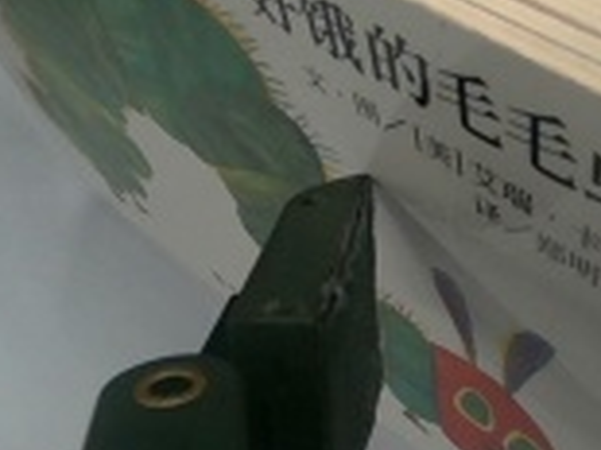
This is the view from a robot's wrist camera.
The board book @ (416, 95): less than 20 cm from camera? yes
Range to the point at (238, 137)? 12.3 cm
Range to the point at (17, 44)? 19.4 cm
Which one is more distant from the lens: the point at (118, 195) or the point at (459, 114)? the point at (118, 195)
Based on this photo, what's the distance between the point at (273, 122) and the board book @ (416, 95)? 3.2 cm
How far does the camera sit from the point at (273, 122)? 10.5 cm
